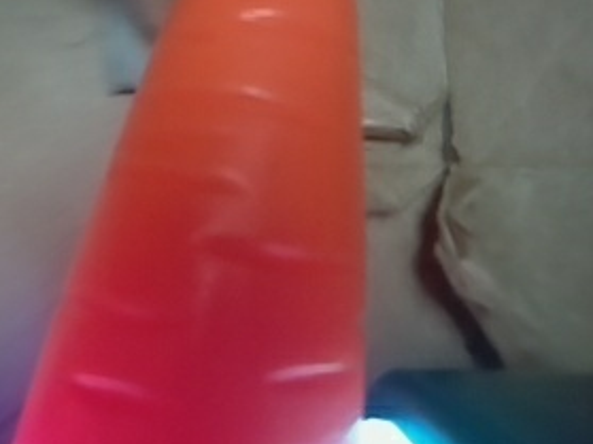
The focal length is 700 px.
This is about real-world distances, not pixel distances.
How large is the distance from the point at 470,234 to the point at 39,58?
60 mm

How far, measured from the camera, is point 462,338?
9.8cm

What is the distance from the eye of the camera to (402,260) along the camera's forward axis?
0.10 metres

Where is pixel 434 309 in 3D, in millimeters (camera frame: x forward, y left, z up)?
(97, -18, -11)

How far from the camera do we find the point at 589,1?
106mm

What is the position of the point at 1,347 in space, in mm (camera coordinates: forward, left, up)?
(79, 34, -15)

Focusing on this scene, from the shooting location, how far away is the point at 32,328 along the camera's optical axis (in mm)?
81

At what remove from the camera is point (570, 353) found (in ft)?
0.34

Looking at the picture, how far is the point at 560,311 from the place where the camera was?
0.10 meters

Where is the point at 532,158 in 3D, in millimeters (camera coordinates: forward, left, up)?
(102, -31, 9)

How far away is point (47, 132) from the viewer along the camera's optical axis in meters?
0.08

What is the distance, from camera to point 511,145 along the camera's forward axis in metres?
0.10

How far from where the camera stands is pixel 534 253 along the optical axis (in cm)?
10.1
